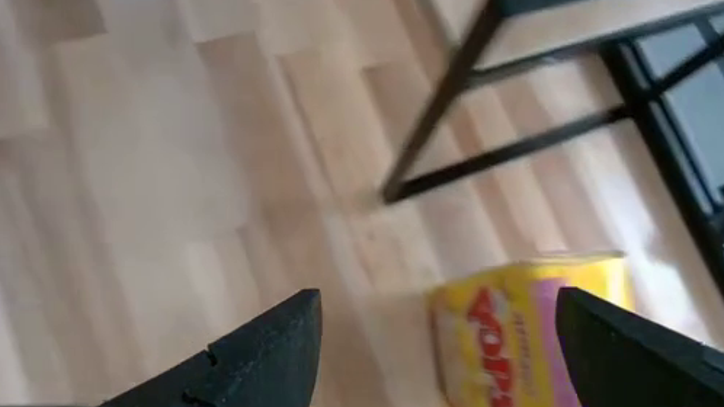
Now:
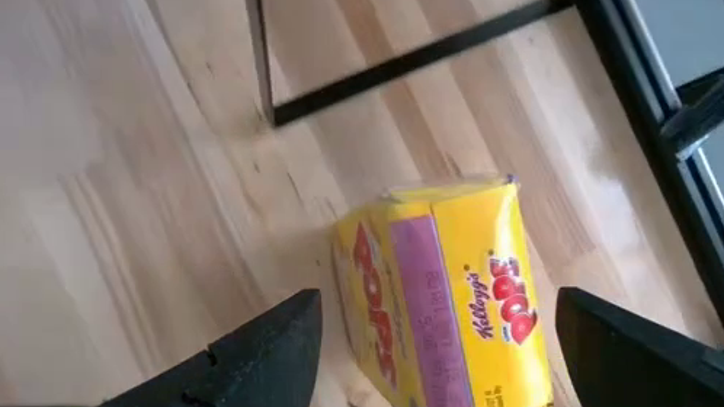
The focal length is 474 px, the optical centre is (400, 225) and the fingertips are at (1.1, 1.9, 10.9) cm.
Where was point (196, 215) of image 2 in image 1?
[319, 274]
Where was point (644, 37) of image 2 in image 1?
[692, 146]
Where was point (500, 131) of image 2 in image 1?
[571, 218]
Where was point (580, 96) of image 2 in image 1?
[637, 193]
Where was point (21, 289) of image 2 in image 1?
[174, 325]
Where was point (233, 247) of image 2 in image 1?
[347, 304]
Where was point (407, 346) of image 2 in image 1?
[537, 384]
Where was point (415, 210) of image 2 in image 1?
[550, 272]
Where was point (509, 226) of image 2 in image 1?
[622, 290]
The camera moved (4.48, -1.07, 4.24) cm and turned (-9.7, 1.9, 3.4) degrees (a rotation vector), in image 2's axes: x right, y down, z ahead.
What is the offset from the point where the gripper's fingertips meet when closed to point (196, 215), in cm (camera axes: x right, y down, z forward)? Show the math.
In image 1: (319, 274)
Lens distortion: small
Without the rotation = (319, 274) rotated by (9.7, -1.9, -3.4) degrees = (304, 199)
Disparity in x = 304 - 196 = 108 px
Pixels from centre = 304 - 400 = -96 px
Depth = (focal length * move right - pixels from centre * move ahead) / disparity = (474 * 4.48 - (-96) * 4.24) / 108 = (2123.52 - (-407.04)) / 108 = 2530.56 / 108 = 23.4 cm
Right of the camera = (x - centre x) * depth / focal length = (196 - 400) * 23.4 / 474 = -10.1 cm
Down from the camera = (y - centre y) * depth / focal length = (215 - 225) * 23.4 / 474 = -0.5 cm
From the fingertips = (right, down, depth) - fingertips = (-10.1, -0.5, 23.4) - (1.1, 1.9, 10.9) = (-11.2, -2.4, 12.5) cm
Between the fingers? no
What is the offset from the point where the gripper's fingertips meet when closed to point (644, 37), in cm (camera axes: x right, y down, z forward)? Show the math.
In image 1: (692, 146)
Lens distortion: small
Without the rotation = (692, 146) rotated by (9.7, -1.9, -3.4) degrees = (676, 45)
Disparity in x = 676 - 644 = 32 px
Pixels from centre = 676 - 400 = 276 px
Depth = (focal length * move right - pixels from centre * move ahead) / disparity = (474 * 4.48 - 276 * 4.24) / 32 = (2123.52 - 1170.24) / 32 = 953.28 / 32 = 29.8 cm
Right of the camera ≈ 15.6 cm
Down from the camera ≈ -12.0 cm
From the fingertips = (right, down, depth) - fingertips = (15.6, -12.0, 29.8) - (1.1, 1.9, 10.9) = (14.5, -13.9, 18.9) cm
Between the fingers? no
